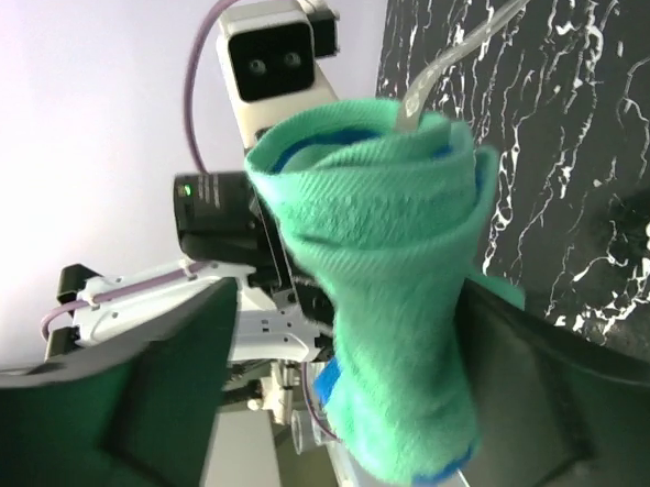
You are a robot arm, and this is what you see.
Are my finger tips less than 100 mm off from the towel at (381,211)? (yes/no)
yes
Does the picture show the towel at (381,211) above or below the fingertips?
above
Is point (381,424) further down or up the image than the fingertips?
down
